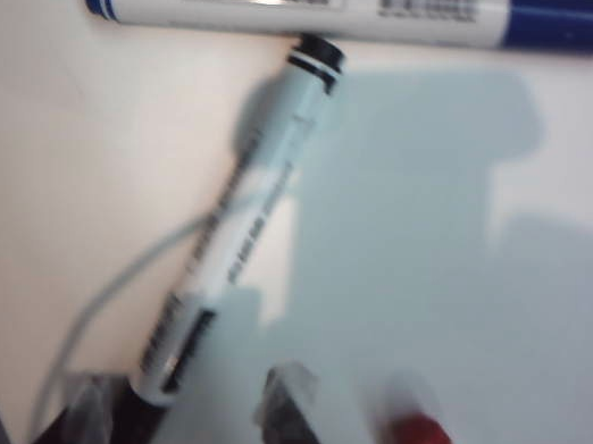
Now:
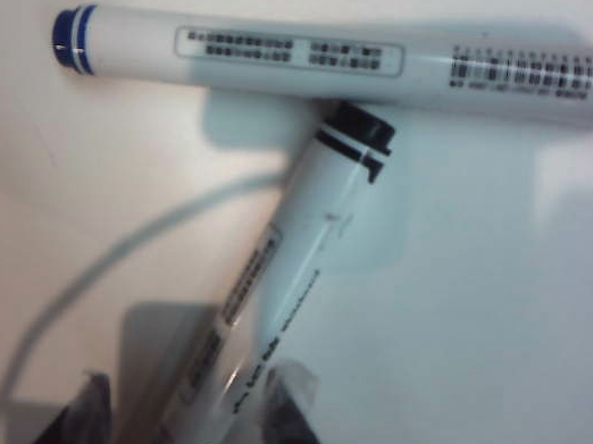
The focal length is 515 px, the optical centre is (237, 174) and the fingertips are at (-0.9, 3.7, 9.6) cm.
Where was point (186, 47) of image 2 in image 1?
out of view
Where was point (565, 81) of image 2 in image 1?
[458, 8]
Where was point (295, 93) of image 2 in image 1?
[270, 27]
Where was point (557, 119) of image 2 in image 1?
[457, 41]
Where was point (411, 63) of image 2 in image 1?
out of view
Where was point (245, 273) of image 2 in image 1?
[235, 168]
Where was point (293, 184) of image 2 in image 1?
[268, 96]
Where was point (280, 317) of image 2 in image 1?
[261, 200]
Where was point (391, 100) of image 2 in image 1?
[340, 31]
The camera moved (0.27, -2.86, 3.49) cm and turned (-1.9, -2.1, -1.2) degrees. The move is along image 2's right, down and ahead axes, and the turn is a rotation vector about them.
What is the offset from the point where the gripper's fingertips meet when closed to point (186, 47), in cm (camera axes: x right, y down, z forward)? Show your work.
Match in image 1: out of view, so can't triangulate
Depth by eye ≈ 10.7 cm
Right of the camera = (x − centre x) × depth / focal length = (186 − 237) × 10.7 / 515 = -1.1 cm
Down from the camera = (y − centre y) × depth / focal length = (47 − 174) × 10.7 / 515 = -2.6 cm
From the fingertips = (right, down, depth) − fingertips = (-1.1, -2.6, 10.7) − (-0.9, 3.7, 9.6) = (-0.2, -6.3, 1.1) cm
Would the fingertips close on that exact spot? no
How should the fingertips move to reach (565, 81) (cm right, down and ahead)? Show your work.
Match in image 1: (458, 8)
Lens distortion: small
Corrected for the turn = (458, 8) rotated by (1.9, 2.1, 1.2) degrees = (487, -9)
Disparity in y = -9 − 81 = -90 px
Pixels from centre = -9 − 174 = -183 px
Depth = (focal length × move down − pixels from centre × move ahead) / disparity = (515 × (-2.86) − (-183) × 3.49) / (-90) = (-1472.9 − (-638.67)) / (-90) = -834.23 / (-90) = 9.3 cm
Right of the camera = (x − centre x) × depth / focal length = (565 − 237) × 9.3 / 515 = 5.9 cm
Down from the camera = (y − centre y) × depth / focal length = (81 − 174) × 9.3 / 515 = -1.7 cm
From the fingertips = (right, down, depth) − fingertips = (5.9, -1.7, 9.3) − (-0.9, 3.7, 9.6) = (6.8, -5.4, -0.3) cm
Would the fingertips close on that exact spot? no
